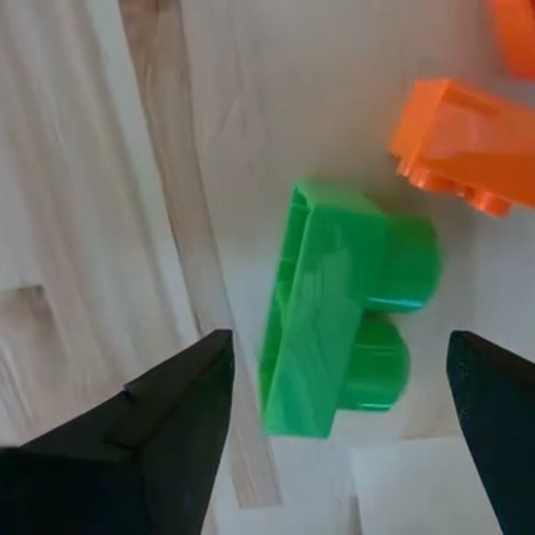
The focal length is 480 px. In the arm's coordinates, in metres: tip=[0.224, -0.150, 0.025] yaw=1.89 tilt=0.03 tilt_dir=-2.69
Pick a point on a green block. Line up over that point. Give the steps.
Green block: at (341, 314)
Where the gripper would land: (348, 335)
Offset right in the picture: about -0.001 m
Offset up in the picture: about 0.006 m
Picture right, in the arm's axes = (cos(yaw), sin(yaw)) = (cos(1.89), sin(1.89)) = (-0.314, 0.949)
Picture up, in the arm's axes = (-sin(yaw), cos(yaw)) = (-0.949, -0.314)
Move = offset right * picture right + offset up * picture up = -0.001 * (-0.314, 0.949) + 0.006 * (-0.949, -0.314) = (-0.005, -0.003) m
Goal = tip + move = (0.224, -0.150) + (-0.005, -0.003) = (0.219, -0.153) m
Distance to move = sqrt((-0.005)^2 + (-0.003)^2) = 0.006 m
Already lined up (within 0.02 m)? 0.006 < 0.02, so yes
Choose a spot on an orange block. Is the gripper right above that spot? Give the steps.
Orange block: at (482, 143)
Where the gripper would land: (348, 335)
Offset right in the picture: about 0.028 m
Offset up in the picture: about 0.047 m
Picture right, in the arm's axes = (cos(yaw), sin(yaw)) = (cos(1.89), sin(1.89)) = (-0.314, 0.949)
Picture up, in the arm's axes = (-sin(yaw), cos(yaw)) = (-0.949, -0.314)
Move = offset right * picture right + offset up * picture up = 0.028 * (-0.314, 0.949) + 0.047 * (-0.949, -0.314) = (-0.053, 0.012) m
Goal = tip + move = (0.224, -0.150) + (-0.053, 0.012) = (0.171, -0.138) m
Distance to move = sqrt((-0.053)^2 + 0.012^2) = 0.054 m
Lined up (within 0.02 m)? 0.054 >= 0.02, so no
